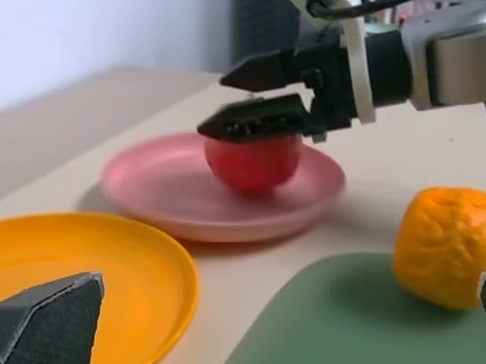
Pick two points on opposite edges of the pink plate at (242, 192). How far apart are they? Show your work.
Physical span ~ 18.7 cm
Endpoints: (100, 178), (338, 202)
Span in the image = sqrt((338 - 100)**2 + (202 - 178)**2) = 239 px
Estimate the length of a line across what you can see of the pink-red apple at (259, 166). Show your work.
Physical span ~ 6.7 cm
Endpoints: (211, 168), (298, 165)
Span in the image = sqrt((298 - 211)**2 + (168 - 165)**2) = 87 px
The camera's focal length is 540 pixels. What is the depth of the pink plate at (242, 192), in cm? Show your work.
Depth = focal length * physical span / span in the image = 540 * 18.7 / 239 = 42.3 cm
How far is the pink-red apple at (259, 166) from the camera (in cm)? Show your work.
Depth = focal length * physical span / span in the image = 540 * 6.7 / 87 = 41.6 cm
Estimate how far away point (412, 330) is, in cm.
29.2
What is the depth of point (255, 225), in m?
0.355
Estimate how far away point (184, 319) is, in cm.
27.1
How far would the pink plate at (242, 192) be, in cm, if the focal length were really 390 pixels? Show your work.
Depth = focal length * physical span / span in the image = 390 * 18.7 / 239 = 30.5 cm
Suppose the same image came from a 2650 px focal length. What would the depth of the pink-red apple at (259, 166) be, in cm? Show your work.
Depth = focal length * physical span / span in the image = 2650 * 6.7 / 87 = 204.1 cm
